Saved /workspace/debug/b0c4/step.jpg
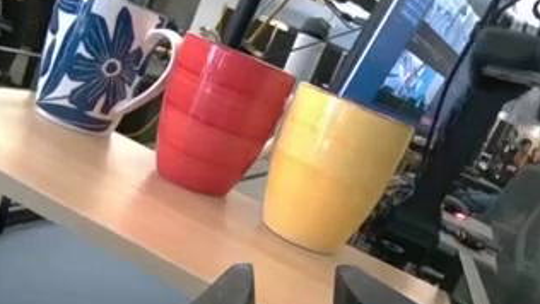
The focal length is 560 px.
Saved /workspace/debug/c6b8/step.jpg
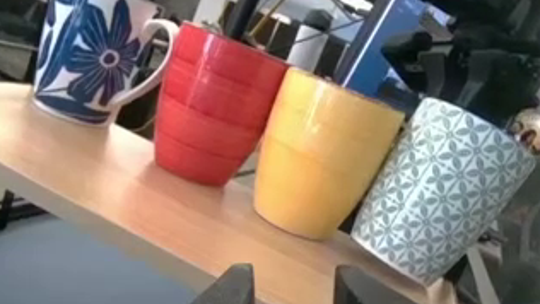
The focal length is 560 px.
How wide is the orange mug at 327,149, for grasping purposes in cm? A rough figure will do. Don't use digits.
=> Eight centimetres
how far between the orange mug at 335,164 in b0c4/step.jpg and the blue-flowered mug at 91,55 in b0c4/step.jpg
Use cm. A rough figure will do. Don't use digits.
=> Twenty-one centimetres
